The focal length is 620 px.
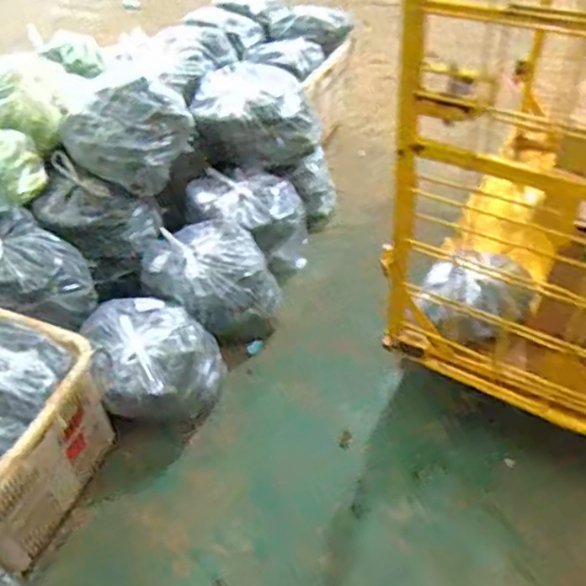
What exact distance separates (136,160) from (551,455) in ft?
4.153

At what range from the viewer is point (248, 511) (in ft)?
4.642

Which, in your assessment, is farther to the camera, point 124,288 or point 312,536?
point 124,288

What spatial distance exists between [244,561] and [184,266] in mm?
722

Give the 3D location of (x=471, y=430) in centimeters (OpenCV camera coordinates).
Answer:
(43.0, 33.1, 150.2)

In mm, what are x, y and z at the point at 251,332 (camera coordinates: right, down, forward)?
(-114, 106, 1687)

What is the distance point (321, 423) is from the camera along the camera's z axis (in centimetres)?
153.0

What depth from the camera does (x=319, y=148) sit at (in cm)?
196.3

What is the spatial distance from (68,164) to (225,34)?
77.6cm

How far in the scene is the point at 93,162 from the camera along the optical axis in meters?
1.658

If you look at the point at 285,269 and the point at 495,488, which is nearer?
the point at 495,488

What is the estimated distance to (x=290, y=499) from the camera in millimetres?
1420

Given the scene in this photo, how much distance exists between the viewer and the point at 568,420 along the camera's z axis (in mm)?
1273

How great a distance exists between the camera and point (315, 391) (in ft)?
5.177

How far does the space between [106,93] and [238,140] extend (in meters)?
0.392

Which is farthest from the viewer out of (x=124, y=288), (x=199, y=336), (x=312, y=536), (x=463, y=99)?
(x=124, y=288)

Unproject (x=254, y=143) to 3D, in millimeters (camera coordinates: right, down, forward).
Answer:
(-114, -443, 1830)

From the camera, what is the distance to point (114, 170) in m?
1.634

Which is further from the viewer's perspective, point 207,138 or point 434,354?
point 207,138

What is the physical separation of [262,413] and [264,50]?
4.280ft

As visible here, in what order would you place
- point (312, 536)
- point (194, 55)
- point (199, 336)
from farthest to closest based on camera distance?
point (194, 55), point (199, 336), point (312, 536)

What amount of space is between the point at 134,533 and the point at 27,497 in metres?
0.247

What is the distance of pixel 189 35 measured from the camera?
2.109m
